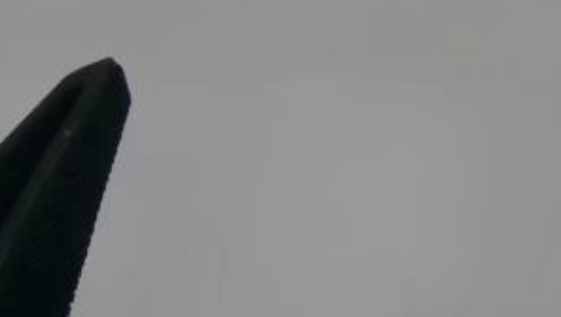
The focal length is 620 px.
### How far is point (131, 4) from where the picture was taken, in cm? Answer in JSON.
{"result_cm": 37.0}

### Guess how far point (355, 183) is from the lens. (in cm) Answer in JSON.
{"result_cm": 28.5}

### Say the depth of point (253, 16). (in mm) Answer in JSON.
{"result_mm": 368}

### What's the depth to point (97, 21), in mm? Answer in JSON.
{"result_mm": 356}

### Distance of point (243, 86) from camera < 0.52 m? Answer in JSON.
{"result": true}

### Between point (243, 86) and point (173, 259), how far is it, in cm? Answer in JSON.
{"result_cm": 10.9}

